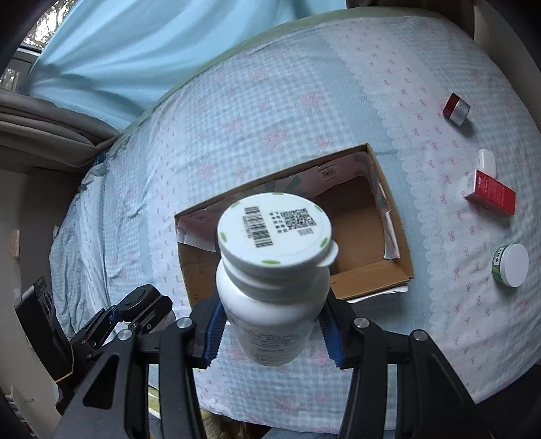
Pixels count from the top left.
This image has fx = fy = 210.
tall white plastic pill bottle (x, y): (270, 287)
